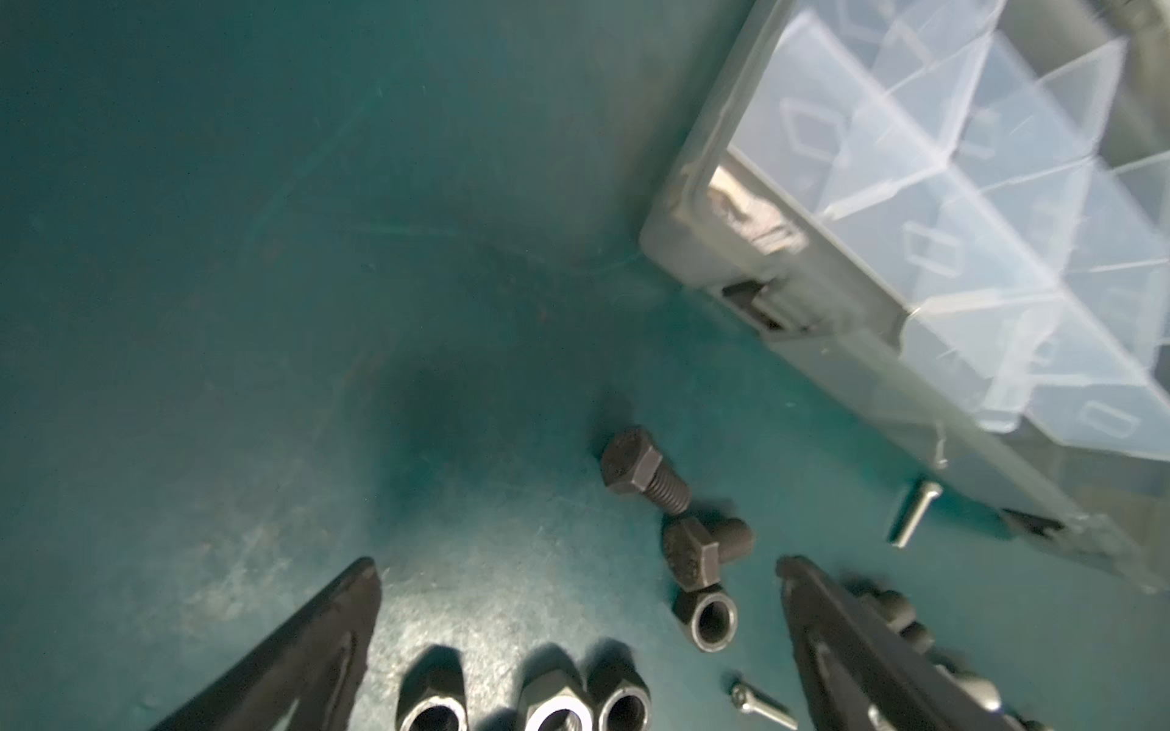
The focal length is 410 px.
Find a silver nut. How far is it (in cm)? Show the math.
Position in the image: (554, 706)
Endpoints: (518, 700), (587, 700)
Size in pixels = 587 - 518 = 69 px
True size ~ 2.3 cm
Depth = focal length * true size / size in pixels = 410 * 2.3 / 69 = 13.7 cm
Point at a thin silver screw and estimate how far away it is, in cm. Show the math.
Position in the image: (928, 491)
Endpoints: (892, 545), (935, 482)
Size in pixels = sqrt((935 - 892)**2 + (545 - 482)**2) = 76 px
True size ~ 3.8 cm
Depth = focal length * true size / size in pixels = 410 * 3.8 / 76 = 20.5 cm
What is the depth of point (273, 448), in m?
0.125
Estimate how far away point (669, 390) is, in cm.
16.9
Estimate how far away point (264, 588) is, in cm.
12.2
